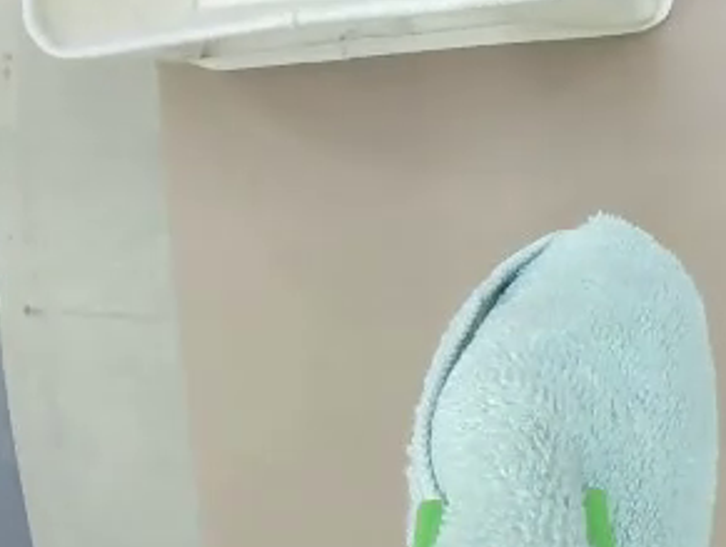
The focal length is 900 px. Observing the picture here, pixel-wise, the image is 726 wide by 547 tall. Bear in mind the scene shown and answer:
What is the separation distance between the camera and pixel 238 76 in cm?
51.4

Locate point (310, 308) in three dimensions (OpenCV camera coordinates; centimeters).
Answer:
(-3.1, 2.0, 52.3)

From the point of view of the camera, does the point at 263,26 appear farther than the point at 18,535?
No

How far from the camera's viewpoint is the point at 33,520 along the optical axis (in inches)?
73.68

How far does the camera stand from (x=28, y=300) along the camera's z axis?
175.2cm

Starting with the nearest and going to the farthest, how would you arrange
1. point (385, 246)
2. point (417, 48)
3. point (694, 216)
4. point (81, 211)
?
point (694, 216) → point (417, 48) → point (385, 246) → point (81, 211)

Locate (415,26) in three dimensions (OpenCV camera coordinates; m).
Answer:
(0.022, -0.109, 0.387)

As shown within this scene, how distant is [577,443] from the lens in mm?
151

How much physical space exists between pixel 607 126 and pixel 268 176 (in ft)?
0.638

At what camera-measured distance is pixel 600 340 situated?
0.585 feet

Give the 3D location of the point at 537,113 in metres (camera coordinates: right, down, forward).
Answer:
(0.089, -0.083, 0.455)

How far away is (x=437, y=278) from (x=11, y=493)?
1717 millimetres

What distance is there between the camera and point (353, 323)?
514 mm

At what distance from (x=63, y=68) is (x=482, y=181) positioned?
1.360m

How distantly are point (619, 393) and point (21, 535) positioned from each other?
2026 mm

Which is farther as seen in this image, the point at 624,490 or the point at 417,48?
the point at 417,48

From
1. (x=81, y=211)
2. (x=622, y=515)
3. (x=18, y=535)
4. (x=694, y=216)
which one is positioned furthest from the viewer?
(x=18, y=535)

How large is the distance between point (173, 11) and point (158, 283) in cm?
116.9

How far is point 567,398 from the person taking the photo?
16.0cm

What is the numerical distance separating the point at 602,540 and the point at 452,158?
1.203 feet

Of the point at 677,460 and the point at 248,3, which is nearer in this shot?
the point at 677,460

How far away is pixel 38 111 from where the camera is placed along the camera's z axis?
1.666 m

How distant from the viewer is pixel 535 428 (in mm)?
149
